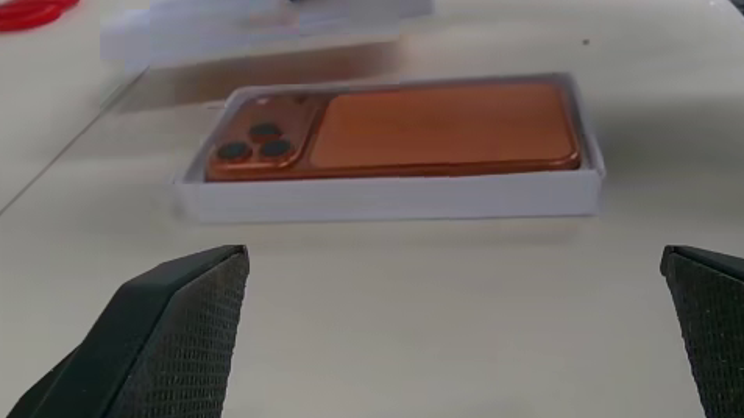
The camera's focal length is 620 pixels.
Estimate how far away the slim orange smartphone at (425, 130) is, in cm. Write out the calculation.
Actual size ≈ 15.6 cm
Endpoints: (217, 139), (572, 124)
Size in the image = √((572 - 217)² + (139 - 124)²) = 355 px
Distance from the camera = focal length · actual size / size in the image = 620 · 15.6 / 355 = 27.2 cm
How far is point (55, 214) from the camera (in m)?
0.279
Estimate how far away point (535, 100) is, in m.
0.285
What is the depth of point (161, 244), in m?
0.254
